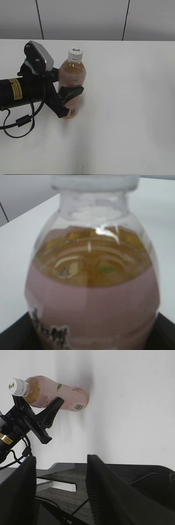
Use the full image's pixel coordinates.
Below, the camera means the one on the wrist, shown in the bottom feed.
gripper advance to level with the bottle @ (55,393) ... 27.1 centimetres
